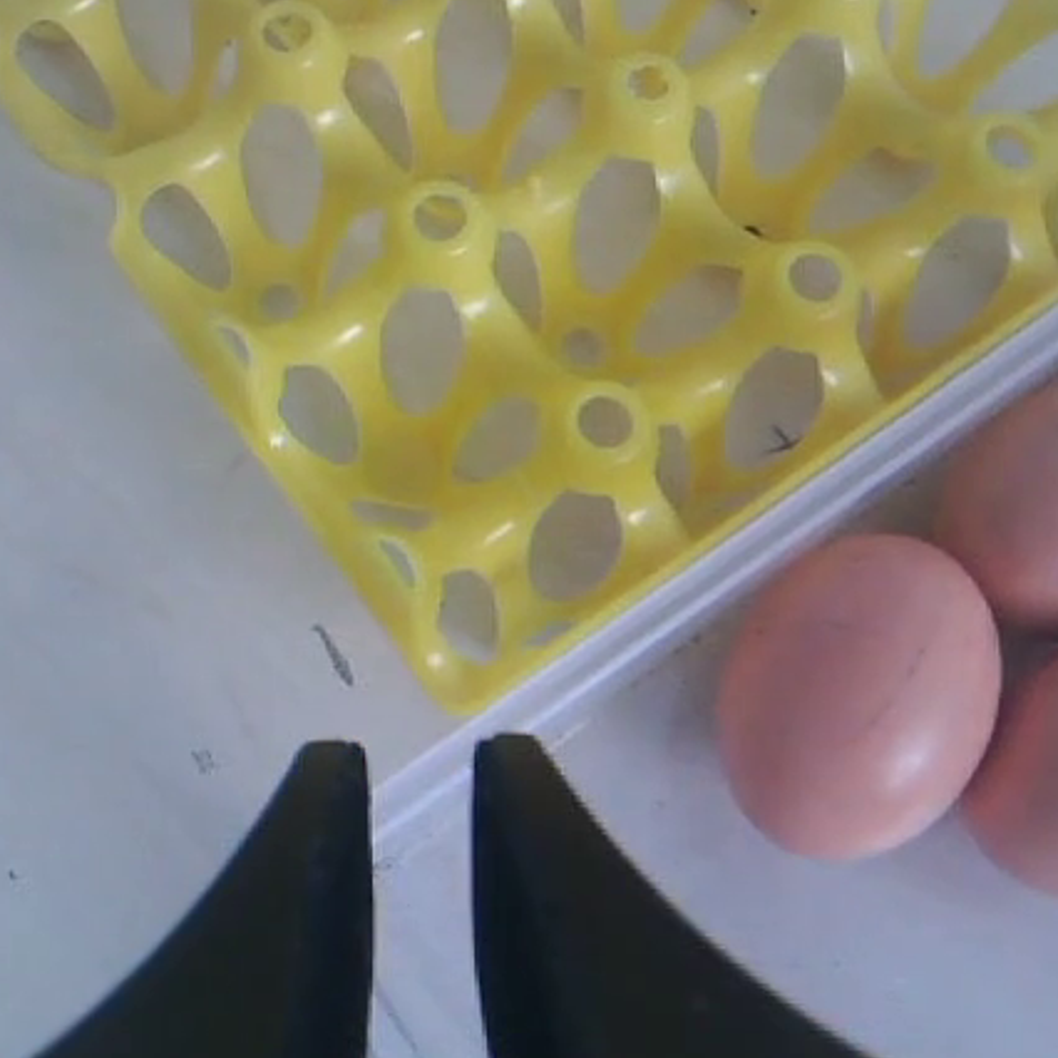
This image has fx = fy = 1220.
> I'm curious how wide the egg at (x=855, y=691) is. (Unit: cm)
4.6 cm.
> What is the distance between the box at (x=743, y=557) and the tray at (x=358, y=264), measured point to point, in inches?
3.9 in.
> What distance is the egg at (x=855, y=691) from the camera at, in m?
0.204 m.
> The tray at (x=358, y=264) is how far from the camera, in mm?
256 mm.
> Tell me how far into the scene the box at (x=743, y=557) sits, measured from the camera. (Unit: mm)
239 mm.
